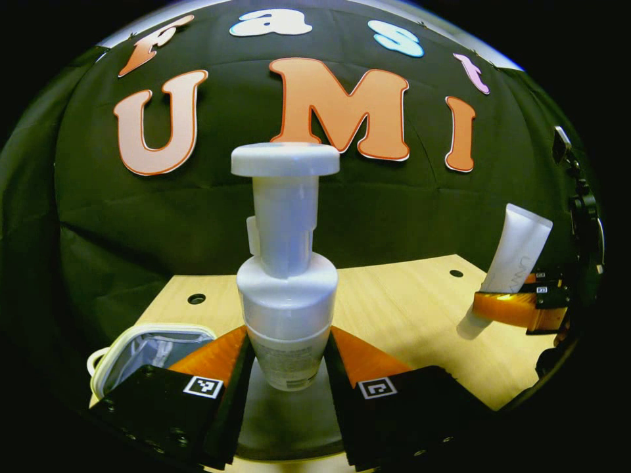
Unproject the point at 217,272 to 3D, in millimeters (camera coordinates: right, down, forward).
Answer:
(-318, 133, 622)

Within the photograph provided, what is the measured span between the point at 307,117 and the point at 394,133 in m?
0.241

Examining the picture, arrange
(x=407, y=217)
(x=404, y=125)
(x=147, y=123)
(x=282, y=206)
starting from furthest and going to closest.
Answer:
(x=407, y=217)
(x=404, y=125)
(x=147, y=123)
(x=282, y=206)

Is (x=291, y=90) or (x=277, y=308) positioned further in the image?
(x=291, y=90)

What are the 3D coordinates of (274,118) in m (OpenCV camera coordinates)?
(-0.089, -0.325, 0.428)

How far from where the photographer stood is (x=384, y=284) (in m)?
0.624

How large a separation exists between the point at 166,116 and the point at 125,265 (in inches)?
23.63

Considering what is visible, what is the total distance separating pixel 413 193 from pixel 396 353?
509mm

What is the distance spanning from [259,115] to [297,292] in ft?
1.658

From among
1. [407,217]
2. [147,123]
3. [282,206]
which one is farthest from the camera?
[407,217]

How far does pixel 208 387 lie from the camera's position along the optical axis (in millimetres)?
54

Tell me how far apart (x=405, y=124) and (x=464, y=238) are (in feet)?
1.905

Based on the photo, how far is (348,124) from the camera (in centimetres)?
46.3

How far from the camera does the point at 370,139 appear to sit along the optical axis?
19.36 inches

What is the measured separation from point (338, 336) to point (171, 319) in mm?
499

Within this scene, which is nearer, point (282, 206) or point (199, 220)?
point (282, 206)

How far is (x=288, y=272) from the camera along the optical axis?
8.6 centimetres

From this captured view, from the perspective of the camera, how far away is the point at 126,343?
23.0 centimetres

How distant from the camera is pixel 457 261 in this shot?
0.736 meters

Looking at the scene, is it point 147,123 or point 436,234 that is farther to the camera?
point 436,234

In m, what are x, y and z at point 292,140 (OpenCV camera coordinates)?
(-0.049, -0.266, 0.464)

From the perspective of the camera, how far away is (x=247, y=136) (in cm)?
43.9

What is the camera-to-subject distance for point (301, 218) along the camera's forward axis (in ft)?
0.252
